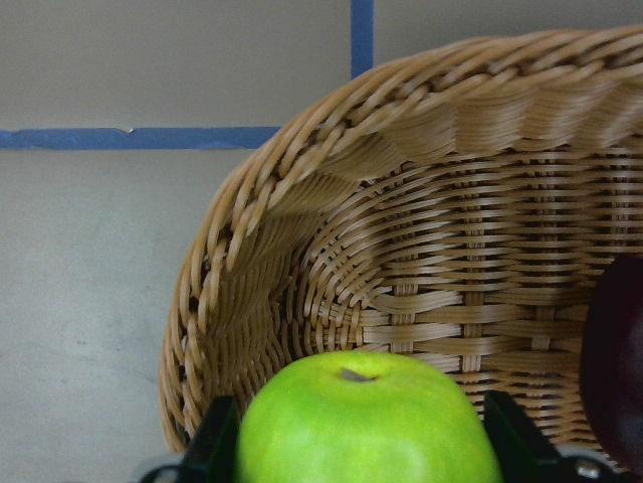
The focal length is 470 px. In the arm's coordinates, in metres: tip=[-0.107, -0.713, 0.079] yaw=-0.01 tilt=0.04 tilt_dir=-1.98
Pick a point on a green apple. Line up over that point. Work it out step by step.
Green apple: pixel (349, 417)
Spot straight below the gripper: (357, 410)
Gap right in the picture ≈ -0.004 m
Gap up in the picture ≈ 0.013 m
Picture right, in the arm's axes = (cos(yaw), sin(yaw)) = (cos(-0.01), sin(-0.01)) = (1.000, -0.010)
Picture up, in the arm's axes = (-sin(yaw), cos(yaw)) = (0.010, 1.000)
Move = gap right × picture right + gap up × picture up = -0.004 × (1.000, -0.010) + 0.013 × (0.010, 1.000) = (-0.004, 0.013) m
Goal = tip + move = (-0.107, -0.713) + (-0.004, 0.013) = (-0.111, -0.700) m
Distance to move = √((-0.004)² + 0.013²) = 0.014 m
Lined up already (within 0.02 m)? 0.014 < 0.02, so yes
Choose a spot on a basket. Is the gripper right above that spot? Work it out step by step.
Basket: pixel (436, 216)
Spot straight below the gripper: (357, 410)
Gap right in the picture ≈ 0.038 m
Gap up in the picture ≈ 0.060 m
Picture right, in the arm's axes = (cos(yaw), sin(yaw)) = (cos(-0.01), sin(-0.01)) = (1.000, -0.010)
Picture up, in the arm's axes = (-sin(yaw), cos(yaw)) = (0.010, 1.000)
Move = gap right × picture right + gap up × picture up = 0.038 × (1.000, -0.010) + 0.060 × (0.010, 1.000) = (0.039, 0.060) m
Goal = tip + move = (-0.107, -0.713) + (0.039, 0.060) = (-0.068, -0.653) m
Distance to move = √(0.039² + 0.060²) = 0.072 m
Lined up (within 0.02 m)? 0.072 ≥ 0.02, so no
